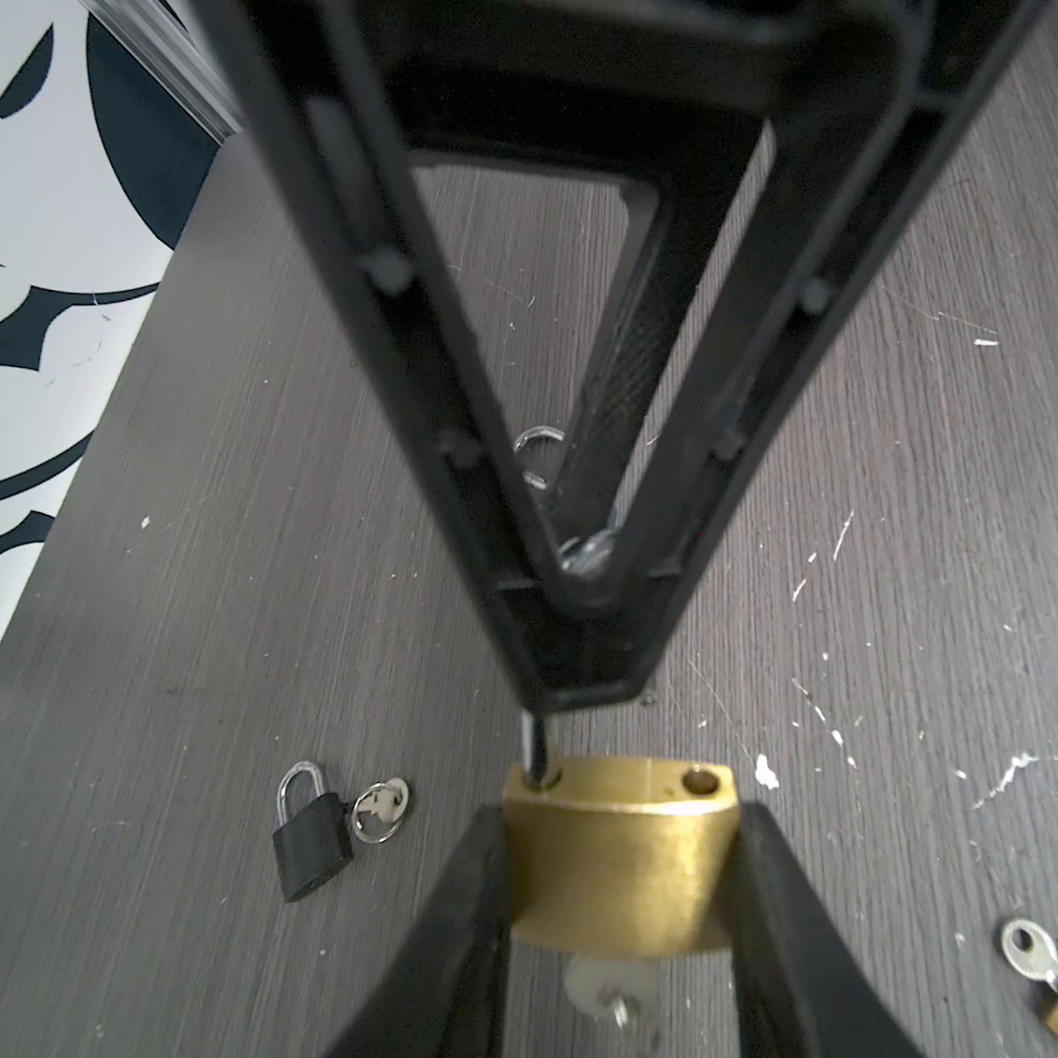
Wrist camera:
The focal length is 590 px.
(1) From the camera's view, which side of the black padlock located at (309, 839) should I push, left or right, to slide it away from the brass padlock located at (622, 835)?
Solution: right
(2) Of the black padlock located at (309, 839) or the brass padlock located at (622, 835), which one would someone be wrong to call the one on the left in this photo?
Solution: the brass padlock
